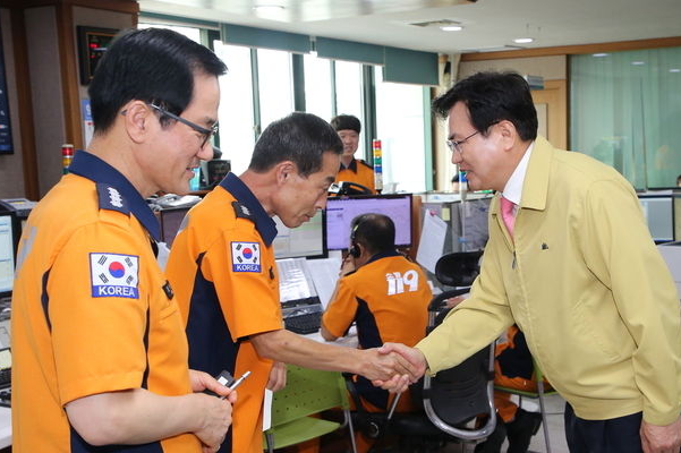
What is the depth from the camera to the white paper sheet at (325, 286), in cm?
383.4
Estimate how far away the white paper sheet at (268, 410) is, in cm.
185.4
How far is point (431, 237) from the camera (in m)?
4.336
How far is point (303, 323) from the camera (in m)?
3.365
